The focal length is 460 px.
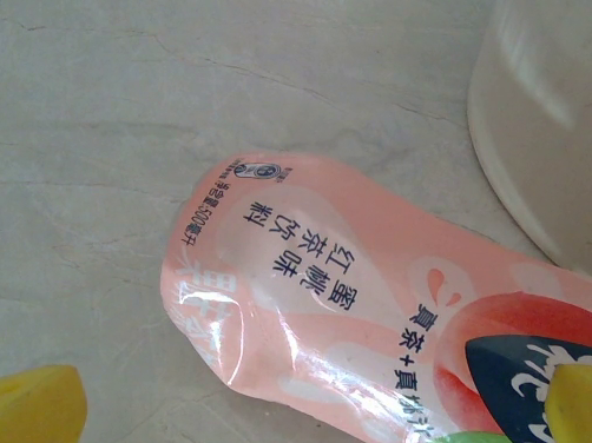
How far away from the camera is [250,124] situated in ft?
0.71

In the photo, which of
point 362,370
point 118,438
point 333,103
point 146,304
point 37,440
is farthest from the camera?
point 333,103

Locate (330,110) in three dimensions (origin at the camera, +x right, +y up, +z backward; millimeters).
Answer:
(17, 54, -223)

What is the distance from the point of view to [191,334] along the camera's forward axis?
0.12 m

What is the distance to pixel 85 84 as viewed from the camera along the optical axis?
22.9cm

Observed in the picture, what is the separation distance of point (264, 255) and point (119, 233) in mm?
95

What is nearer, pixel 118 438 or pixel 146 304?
pixel 118 438

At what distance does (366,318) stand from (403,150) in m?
0.12

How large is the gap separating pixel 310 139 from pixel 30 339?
0.14 meters

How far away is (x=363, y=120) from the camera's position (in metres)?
0.22

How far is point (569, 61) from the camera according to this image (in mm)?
135

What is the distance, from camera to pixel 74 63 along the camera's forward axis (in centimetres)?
23.8

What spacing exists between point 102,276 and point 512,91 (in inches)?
6.51

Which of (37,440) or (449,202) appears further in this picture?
(449,202)

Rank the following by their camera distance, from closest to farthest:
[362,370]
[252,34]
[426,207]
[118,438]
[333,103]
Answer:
[362,370] < [118,438] < [426,207] < [333,103] < [252,34]

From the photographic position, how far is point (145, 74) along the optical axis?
0.23m

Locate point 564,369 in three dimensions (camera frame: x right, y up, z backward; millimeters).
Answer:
(51, -28, -87)

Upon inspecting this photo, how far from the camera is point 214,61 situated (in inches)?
9.48

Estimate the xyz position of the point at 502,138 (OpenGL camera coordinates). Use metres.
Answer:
(0.082, 0.033, -0.179)

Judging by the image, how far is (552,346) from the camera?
0.315 ft

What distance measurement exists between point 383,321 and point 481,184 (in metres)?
0.12

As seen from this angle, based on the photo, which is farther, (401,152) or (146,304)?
(401,152)

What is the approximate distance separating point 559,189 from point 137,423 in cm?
15.9
